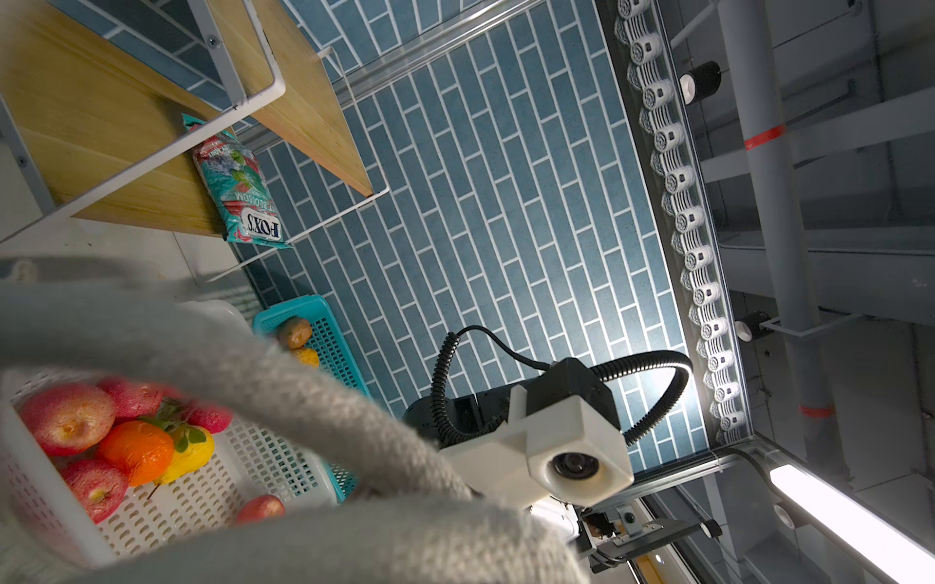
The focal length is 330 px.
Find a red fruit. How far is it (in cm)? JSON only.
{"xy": [95, 479], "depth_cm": 29.7}
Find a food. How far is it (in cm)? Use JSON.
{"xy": [138, 447], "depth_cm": 33.3}
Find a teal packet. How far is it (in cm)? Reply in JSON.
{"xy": [229, 167], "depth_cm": 41.2}
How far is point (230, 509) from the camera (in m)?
0.47
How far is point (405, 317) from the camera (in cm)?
76.6
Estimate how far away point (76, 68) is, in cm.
30.9
